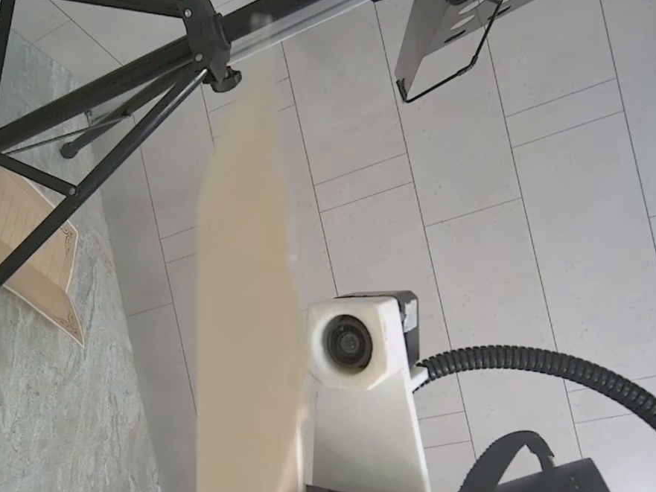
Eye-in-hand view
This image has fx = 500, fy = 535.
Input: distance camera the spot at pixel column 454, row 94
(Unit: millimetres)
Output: Approximately 719 mm
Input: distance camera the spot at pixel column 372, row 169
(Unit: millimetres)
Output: Approximately 724 mm
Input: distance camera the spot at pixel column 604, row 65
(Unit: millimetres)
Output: Approximately 699 mm
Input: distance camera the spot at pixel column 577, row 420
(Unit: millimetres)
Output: Approximately 656 mm
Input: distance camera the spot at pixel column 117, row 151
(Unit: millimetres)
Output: Approximately 411 mm
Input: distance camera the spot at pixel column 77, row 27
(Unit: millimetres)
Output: Approximately 642 mm
